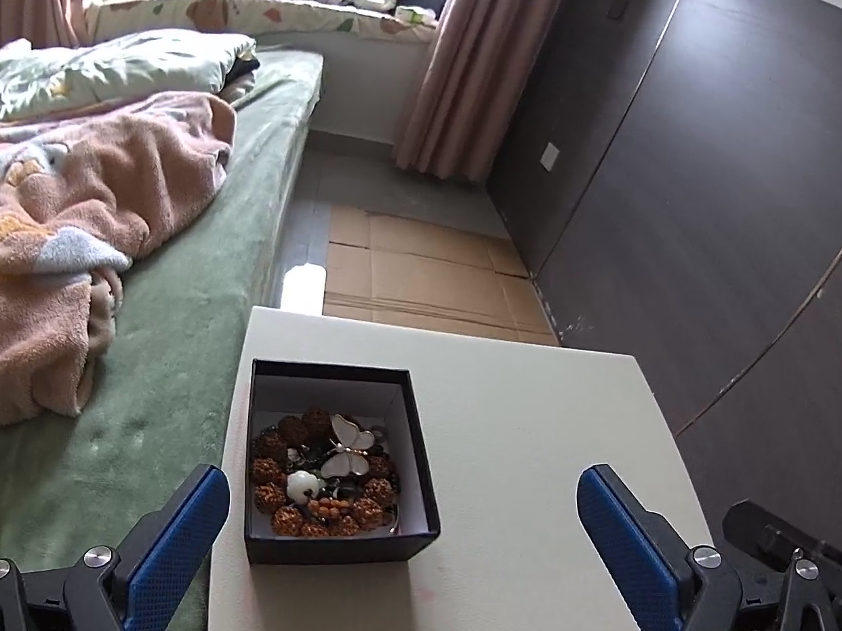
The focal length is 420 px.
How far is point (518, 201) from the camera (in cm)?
149.9
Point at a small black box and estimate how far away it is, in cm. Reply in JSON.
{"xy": [376, 396], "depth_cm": 29.4}
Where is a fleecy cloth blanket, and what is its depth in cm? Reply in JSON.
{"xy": [64, 191], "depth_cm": 29.4}
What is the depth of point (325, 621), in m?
0.206
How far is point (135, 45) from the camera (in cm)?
59.1
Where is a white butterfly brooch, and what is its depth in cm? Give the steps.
Position in the image: (350, 448)
Edges: (343, 476), (354, 424)
Size in the image = sqrt((354 - 343)^2 + (476 - 424)^2) = 53 px
Actual size ≈ 3.4 cm
Distance from the camera = focal length * actual size / size in the image = 420 * 3.4 / 53 = 26.9 cm
